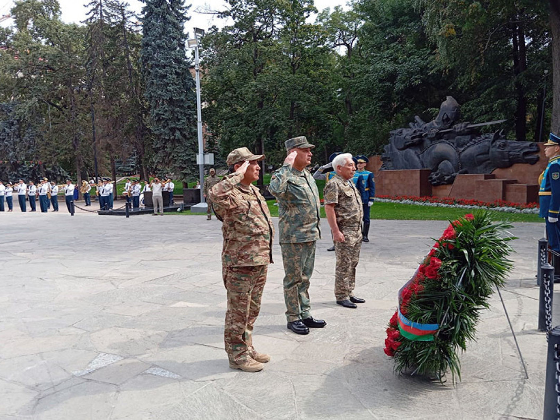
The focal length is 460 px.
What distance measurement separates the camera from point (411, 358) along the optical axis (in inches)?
136

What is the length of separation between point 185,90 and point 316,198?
26134mm

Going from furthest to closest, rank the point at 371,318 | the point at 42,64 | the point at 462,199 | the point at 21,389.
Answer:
the point at 42,64 > the point at 462,199 > the point at 371,318 > the point at 21,389

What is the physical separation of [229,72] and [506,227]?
83.9 ft

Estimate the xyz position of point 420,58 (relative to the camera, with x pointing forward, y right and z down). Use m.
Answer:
(25.91, 7.78, -8.41)

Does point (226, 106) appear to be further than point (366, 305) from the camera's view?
Yes

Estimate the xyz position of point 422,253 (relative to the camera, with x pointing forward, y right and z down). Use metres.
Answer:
(8.76, 2.66, 0.82)

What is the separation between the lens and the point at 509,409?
3182mm

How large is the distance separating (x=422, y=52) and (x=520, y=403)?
2572 centimetres

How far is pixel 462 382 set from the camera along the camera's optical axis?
3.58m

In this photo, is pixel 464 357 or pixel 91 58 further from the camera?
pixel 91 58

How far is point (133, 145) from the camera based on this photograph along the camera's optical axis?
31.8 m

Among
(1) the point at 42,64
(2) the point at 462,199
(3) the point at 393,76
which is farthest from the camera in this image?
(1) the point at 42,64

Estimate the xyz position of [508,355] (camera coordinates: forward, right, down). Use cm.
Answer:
(410, 199, 126)

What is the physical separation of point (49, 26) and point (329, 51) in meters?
20.9

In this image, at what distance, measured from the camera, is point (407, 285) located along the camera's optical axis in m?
3.61

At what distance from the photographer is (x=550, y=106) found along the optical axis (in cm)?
2427

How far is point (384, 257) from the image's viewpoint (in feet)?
28.1

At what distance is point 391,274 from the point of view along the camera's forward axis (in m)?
7.15

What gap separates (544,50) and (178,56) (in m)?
20.0

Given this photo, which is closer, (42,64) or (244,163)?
(244,163)

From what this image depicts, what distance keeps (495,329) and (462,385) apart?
148 centimetres

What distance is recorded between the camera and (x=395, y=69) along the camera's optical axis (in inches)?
1049
